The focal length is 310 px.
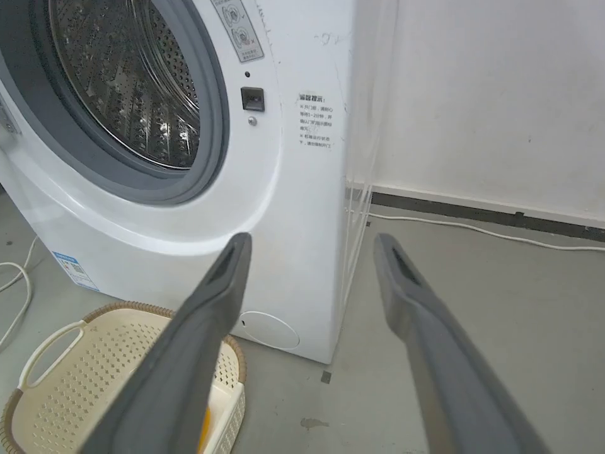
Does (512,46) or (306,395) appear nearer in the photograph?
(306,395)

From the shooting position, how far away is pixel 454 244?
2.663 feet

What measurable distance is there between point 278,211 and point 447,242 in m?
0.629

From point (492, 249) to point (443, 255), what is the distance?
133mm

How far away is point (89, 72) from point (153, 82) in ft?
0.343

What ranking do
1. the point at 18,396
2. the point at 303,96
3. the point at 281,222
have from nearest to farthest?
the point at 303,96
the point at 281,222
the point at 18,396

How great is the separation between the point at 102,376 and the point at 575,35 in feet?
3.579

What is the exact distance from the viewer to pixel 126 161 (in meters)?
0.512

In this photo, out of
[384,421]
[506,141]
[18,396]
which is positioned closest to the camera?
[18,396]

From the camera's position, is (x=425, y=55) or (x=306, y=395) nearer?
(x=306, y=395)

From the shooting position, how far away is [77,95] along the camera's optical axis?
479mm

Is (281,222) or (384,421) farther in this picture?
(384,421)

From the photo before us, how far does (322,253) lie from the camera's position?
0.373 m

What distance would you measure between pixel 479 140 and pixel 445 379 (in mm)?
821

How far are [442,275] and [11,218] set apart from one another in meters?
1.320

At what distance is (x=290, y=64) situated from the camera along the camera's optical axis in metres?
0.247

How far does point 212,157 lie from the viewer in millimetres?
357

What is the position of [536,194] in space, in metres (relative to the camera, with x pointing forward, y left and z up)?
(0.770, -0.597, 0.083)

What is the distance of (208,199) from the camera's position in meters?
0.408

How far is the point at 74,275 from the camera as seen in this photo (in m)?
0.676

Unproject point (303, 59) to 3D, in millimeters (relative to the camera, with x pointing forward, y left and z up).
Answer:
(242, 0, 133)

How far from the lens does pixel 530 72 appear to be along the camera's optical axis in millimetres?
624

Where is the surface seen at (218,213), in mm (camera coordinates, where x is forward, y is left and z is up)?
(417, 114, 19)
